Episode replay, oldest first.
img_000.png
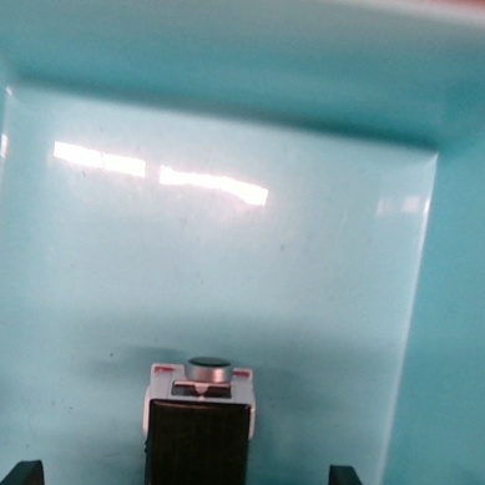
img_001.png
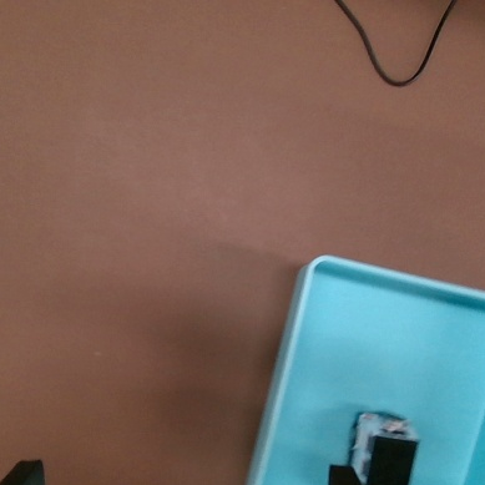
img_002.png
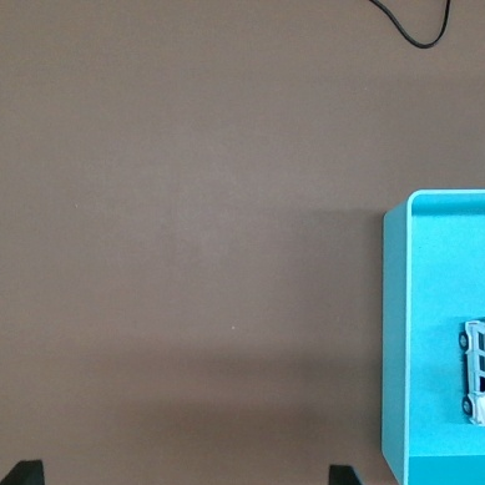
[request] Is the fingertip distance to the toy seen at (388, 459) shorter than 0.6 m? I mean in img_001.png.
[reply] yes
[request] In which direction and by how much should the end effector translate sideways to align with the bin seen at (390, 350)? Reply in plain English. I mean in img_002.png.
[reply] The arm's lateral step to align the jaws with the bin seen at (390, 350) is 0.203 m to the right.
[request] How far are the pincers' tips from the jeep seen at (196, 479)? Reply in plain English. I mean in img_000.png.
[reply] The distance separating the jeep seen at (196, 479) from the fingertips is 0.040 m.
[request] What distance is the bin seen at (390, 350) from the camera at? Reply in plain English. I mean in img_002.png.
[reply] From the lens, the bin seen at (390, 350) is about 0.541 m away.
